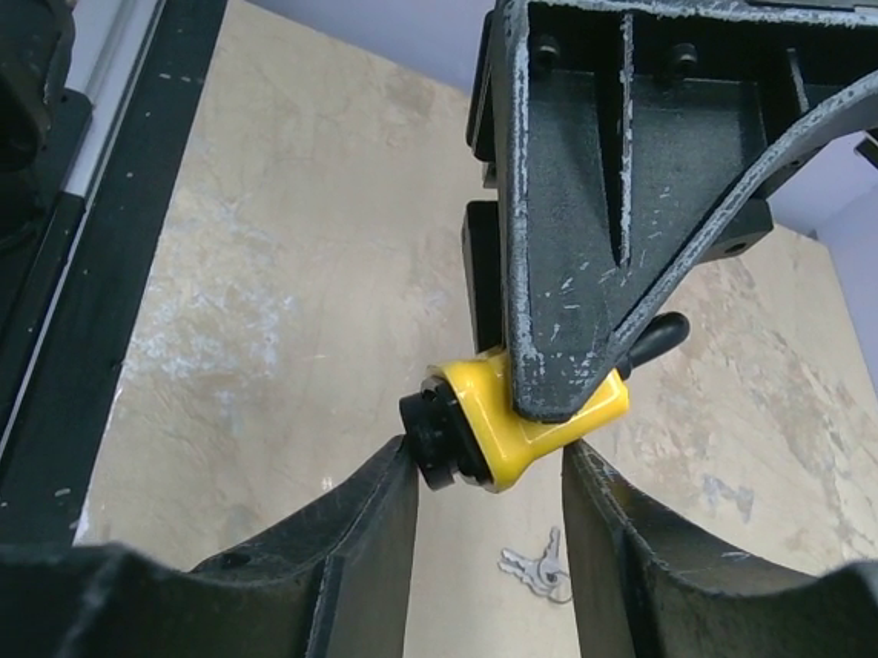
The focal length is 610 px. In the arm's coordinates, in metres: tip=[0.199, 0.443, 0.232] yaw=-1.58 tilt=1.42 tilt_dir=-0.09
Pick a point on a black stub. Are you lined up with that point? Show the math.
Black stub: pixel (442, 445)
Where the gripper would land, going straight down: (491, 450)
Error right in the image ≈ -0.019 m
Error up in the image ≈ -0.008 m
Image right, in the arm's axes = (cos(yaw), sin(yaw)) = (cos(-1.58), sin(-1.58)) = (-0.009, -1.000)
Image up, in the arm's axes = (-sin(yaw), cos(yaw)) = (1.000, -0.009)
Move = error right × image right + error up × image up = -0.019 × (-0.009, -1.000) + (-0.008) × (1.000, -0.009) = (-0.008, 0.019) m
Goal = tip + move = (0.199, 0.443) + (-0.008, 0.019) = (0.191, 0.462) m
Distance to move = √((-0.008)² + 0.019²) = 0.021 m
Lined up (within 0.02 m)? 0.021 ≥ 0.02, so no
